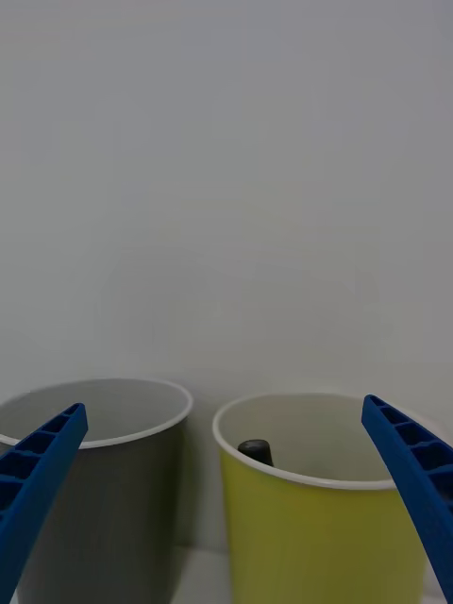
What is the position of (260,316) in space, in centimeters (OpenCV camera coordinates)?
(4.2, 1.6, 44.0)

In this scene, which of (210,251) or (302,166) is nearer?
(302,166)

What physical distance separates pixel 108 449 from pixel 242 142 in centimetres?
35.2

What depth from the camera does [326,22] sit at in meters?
0.40

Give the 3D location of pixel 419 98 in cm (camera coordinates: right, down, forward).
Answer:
(20.1, -21.2, 37.9)

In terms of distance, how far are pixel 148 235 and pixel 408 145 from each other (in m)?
0.31

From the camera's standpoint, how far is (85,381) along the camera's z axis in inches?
18.73

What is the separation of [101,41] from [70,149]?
0.449 feet

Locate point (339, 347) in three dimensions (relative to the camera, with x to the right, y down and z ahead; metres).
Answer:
(0.130, 0.051, 0.421)

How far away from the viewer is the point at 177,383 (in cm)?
47.8

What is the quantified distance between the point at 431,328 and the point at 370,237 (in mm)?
119

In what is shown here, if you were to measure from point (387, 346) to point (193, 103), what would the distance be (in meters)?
0.36

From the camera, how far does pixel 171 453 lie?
0.36 metres

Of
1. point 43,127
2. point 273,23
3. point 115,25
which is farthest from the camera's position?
point 43,127

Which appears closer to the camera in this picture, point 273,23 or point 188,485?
point 273,23

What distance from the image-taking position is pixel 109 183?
1.585 ft

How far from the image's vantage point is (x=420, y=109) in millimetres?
380

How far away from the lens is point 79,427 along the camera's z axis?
0.14 meters

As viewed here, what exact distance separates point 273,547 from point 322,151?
15.08 inches

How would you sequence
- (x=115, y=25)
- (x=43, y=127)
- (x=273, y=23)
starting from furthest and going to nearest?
(x=43, y=127) → (x=115, y=25) → (x=273, y=23)

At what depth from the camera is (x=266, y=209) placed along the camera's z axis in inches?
16.86

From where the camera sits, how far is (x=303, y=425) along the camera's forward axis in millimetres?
425

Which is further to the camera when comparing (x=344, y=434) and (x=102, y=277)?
(x=102, y=277)
